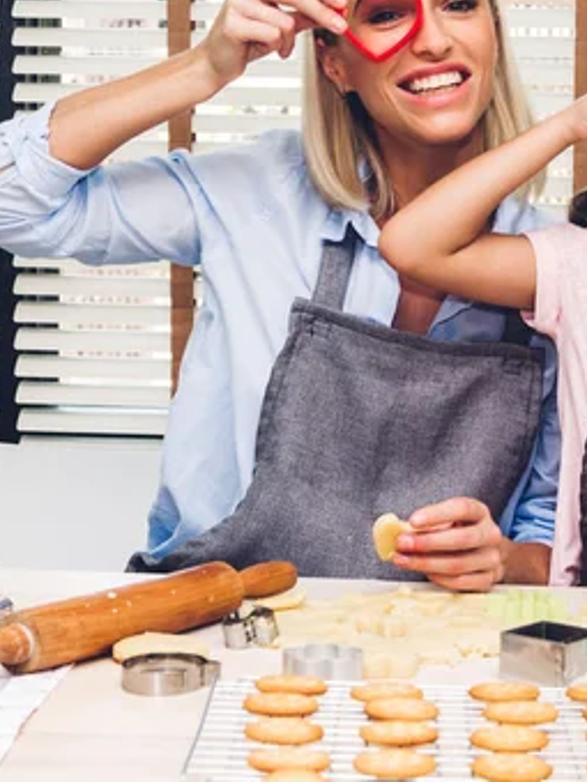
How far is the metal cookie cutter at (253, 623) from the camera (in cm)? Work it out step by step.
Edge pixels: (221, 627), (278, 627)
Physical span across the view: about 5.4 cm
Span in the image = 278 - 221 = 57 px
Focal length: about 1490 px
Depth = focal length * physical span / span in the image = 1490 * 5.4 / 57 = 141.2 cm
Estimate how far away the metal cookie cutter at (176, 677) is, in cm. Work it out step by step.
Edge pixels: (120, 674), (219, 674)
Physical span across the view: about 8.3 cm
Span in the image = 219 - 120 = 99 px
Depth = focal length * physical span / span in the image = 1490 * 8.3 / 99 = 124.9 cm
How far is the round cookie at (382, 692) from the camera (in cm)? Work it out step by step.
Edge pixels: (350, 693), (421, 689)
Physical span across the view: about 5.8 cm
Span in the image = sqrt((421 - 350)^2 + (693 - 689)^2) = 71 px
Depth = focal length * physical span / span in the image = 1490 * 5.8 / 71 = 121.7 cm
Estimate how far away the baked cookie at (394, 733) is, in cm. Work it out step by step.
Edge pixels: (359, 734), (438, 734)
Physical span across the view: about 5.9 cm
Span in the image = 438 - 359 = 79 px
Depth = focal length * physical span / span in the image = 1490 * 5.9 / 79 = 111.3 cm
